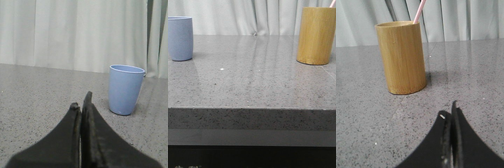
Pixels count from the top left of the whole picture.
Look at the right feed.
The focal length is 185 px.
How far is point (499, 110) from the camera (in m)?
0.289
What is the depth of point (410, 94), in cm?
36.2
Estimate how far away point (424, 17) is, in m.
0.742
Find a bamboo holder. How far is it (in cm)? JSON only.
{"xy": [401, 57], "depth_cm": 33.3}
